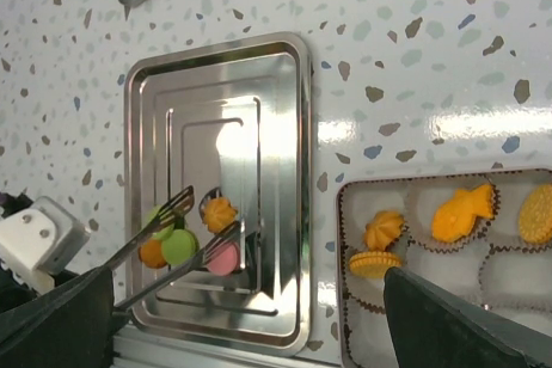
### If this photo is mirrored horizontally, which side of the orange round sandwich cookie at (544, 208) will the green round cookie at (179, 246) be on, right or left?
right

### Suppose the orange round sandwich cookie at (544, 208) gets towed away from the orange flower cookie at (384, 228). Which side of the orange round sandwich cookie at (544, 208) is at the back, right or left?
left

### Between the orange fish-shaped cookie at (453, 220) and the pink round cookie at (225, 262), which has the smaller pixel column number, counting from the image's left edge: the orange fish-shaped cookie at (453, 220) or the pink round cookie at (225, 262)?
the pink round cookie

### Moving the orange fish-shaped cookie at (453, 220) away from the photo's centre by pushing: which side is the pusher on, left or right?
left

### If someone looks at a mirrored copy of this photo, which side, right or left, should they search for the green round cookie at (179, 246)?
right

### If this photo were rotated 90 degrees clockwise, would the pink round cookie at (225, 262) be below or above the orange flower cookie at (384, 228)?
above

